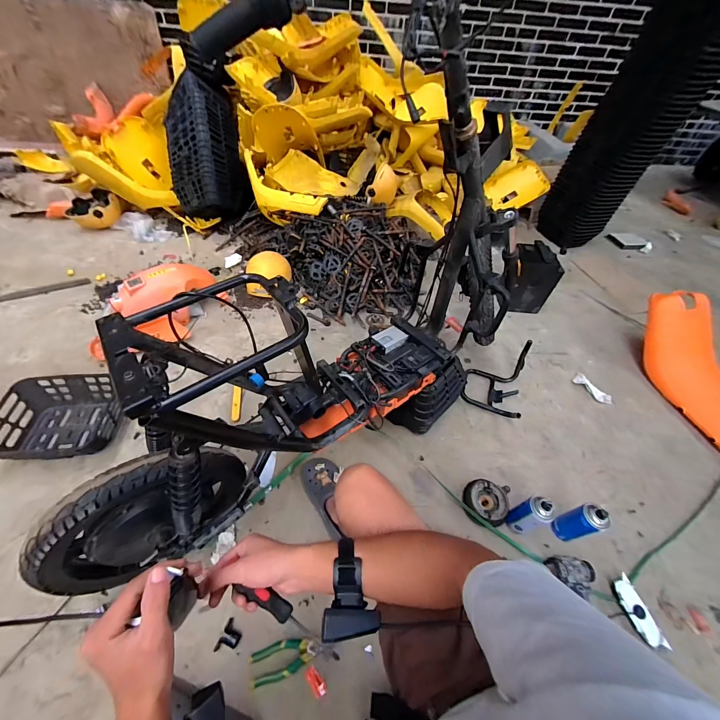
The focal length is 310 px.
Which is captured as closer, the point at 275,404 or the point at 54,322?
the point at 275,404

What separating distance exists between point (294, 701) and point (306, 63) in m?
2.511

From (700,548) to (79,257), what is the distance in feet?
9.000

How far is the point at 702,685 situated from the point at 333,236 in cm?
182.4

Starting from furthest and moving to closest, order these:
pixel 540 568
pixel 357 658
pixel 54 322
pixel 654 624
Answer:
pixel 54 322, pixel 654 624, pixel 357 658, pixel 540 568

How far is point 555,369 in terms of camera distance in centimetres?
130.4

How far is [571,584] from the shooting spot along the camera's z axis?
2.528 feet

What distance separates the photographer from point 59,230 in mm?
1664

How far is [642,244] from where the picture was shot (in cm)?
199.1

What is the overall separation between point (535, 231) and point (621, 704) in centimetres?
247.5

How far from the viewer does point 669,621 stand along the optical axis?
77.0 cm

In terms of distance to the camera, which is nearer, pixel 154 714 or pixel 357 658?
pixel 154 714

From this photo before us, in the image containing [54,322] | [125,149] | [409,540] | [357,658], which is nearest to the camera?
[409,540]

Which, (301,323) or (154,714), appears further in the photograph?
(301,323)

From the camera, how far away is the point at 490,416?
1118 mm

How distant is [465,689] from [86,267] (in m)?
2.094

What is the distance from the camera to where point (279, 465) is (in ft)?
3.112

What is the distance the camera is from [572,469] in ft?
3.342

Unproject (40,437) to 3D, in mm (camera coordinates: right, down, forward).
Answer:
(-1008, 243, 976)

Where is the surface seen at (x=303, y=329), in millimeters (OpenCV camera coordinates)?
(-89, -48, 485)

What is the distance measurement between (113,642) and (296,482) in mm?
666

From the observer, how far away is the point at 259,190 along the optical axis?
1508 millimetres

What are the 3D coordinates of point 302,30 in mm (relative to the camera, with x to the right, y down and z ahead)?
(-355, -2043, 1919)
